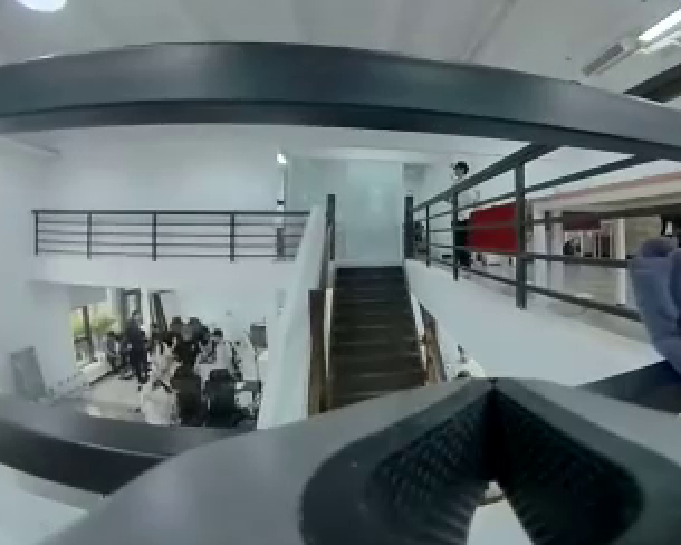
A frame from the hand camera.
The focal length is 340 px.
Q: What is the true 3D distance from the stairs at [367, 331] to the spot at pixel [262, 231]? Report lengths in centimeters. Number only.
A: 295.5
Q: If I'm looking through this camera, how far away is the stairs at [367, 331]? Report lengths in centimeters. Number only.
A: 524.9
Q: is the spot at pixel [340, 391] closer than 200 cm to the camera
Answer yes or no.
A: no
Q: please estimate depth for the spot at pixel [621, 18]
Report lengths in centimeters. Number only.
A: 253.8
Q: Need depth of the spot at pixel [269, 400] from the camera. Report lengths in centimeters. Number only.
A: 248.5
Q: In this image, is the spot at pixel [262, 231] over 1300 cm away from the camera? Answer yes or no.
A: no
